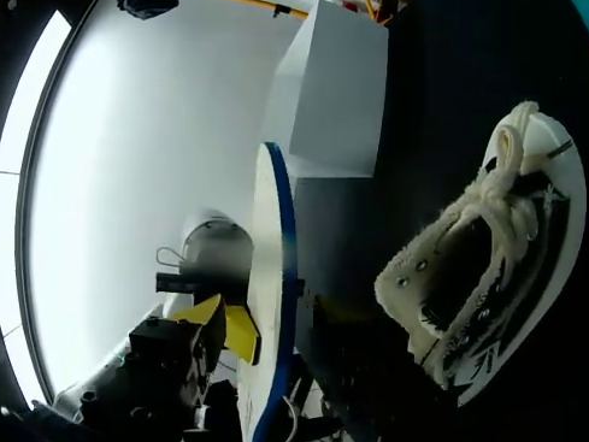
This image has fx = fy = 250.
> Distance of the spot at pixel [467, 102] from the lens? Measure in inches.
7.9 in
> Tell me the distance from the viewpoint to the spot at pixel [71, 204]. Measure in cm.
123.6 cm
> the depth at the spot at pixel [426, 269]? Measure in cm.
15.8 cm
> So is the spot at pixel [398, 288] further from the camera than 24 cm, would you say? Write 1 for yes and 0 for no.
0
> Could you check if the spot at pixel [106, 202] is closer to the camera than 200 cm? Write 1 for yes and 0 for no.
1
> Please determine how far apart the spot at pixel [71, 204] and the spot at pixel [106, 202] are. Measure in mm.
310 mm
